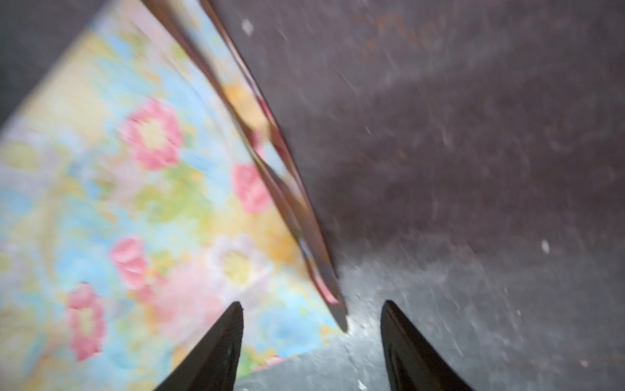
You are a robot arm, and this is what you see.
The left/right gap between the gripper fingers and the cloth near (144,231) measures 11.8 cm left.
Along where the gripper points, the separation between its tips and the cloth is 7.0 cm.
